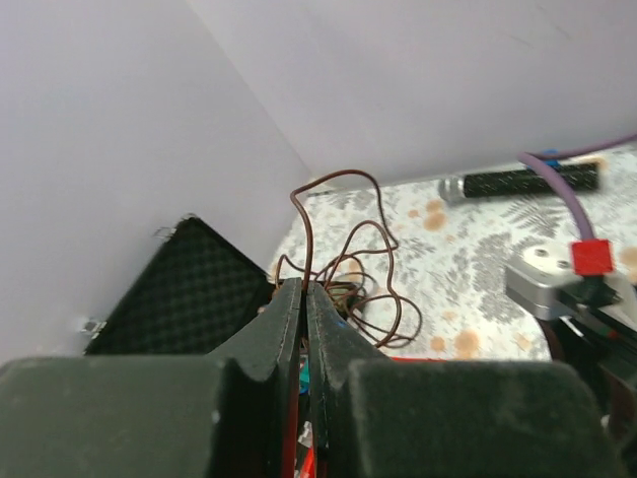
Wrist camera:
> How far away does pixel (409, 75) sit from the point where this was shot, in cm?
~67.3 cm
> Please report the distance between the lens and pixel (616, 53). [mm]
~533 mm
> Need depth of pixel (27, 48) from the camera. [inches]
~21.5 in
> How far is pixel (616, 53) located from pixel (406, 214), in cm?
~37.4 cm
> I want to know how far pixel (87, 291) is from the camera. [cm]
~59.7 cm
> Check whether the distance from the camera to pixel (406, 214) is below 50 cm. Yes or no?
No
